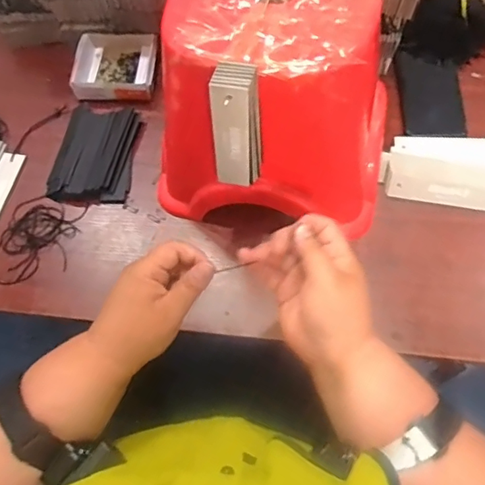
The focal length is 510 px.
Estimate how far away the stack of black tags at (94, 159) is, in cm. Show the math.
Edges: (85, 105), (85, 203)
True size across the line of sight ≈ 12.9 cm
Size in pixels = 203 − 105 = 98 px
Depth = focal length × true size ÷ size in pixels = 510 × 12.9 ÷ 98 = 67.1 cm
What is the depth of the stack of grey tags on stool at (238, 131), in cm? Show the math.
Edges: (231, 62), (239, 186)
True size across the line of sight ≈ 11.3 cm
Size in pixels = √((239 − 231)² + (186 − 62)²) = 124 px
Depth = focal length × true size ÷ size in pixels = 510 × 11.3 ÷ 124 = 46.5 cm
